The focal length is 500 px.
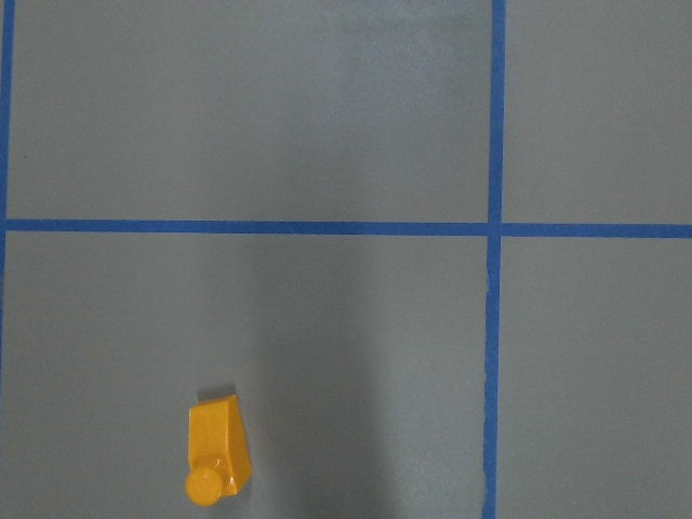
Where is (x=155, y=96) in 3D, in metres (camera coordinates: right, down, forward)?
(-0.155, -0.130, 0.404)

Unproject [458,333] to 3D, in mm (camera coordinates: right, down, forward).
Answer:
(85, 57, 379)

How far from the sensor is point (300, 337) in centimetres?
39.1

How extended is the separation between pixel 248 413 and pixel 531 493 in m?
0.223

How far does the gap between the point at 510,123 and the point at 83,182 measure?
34.2cm

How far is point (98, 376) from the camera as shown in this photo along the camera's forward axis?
1.332ft

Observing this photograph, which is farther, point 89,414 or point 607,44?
point 89,414

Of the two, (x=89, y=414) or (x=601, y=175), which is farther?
(x=89, y=414)

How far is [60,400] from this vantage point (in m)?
0.409

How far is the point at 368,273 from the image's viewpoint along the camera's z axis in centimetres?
38.6

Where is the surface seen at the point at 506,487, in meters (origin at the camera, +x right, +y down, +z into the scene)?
(0.119, 0.172, 0.374)

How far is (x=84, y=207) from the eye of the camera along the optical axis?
0.408m

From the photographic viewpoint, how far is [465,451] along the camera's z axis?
1.238 ft

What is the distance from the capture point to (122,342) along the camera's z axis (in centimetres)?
40.4

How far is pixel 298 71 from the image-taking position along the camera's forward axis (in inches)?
15.46

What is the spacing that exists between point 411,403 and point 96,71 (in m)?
0.367

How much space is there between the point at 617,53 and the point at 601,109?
0.043 m

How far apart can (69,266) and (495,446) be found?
1.201 feet

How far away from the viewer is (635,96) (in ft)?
1.206

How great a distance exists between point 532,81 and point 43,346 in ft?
1.448

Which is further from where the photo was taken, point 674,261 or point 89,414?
point 89,414
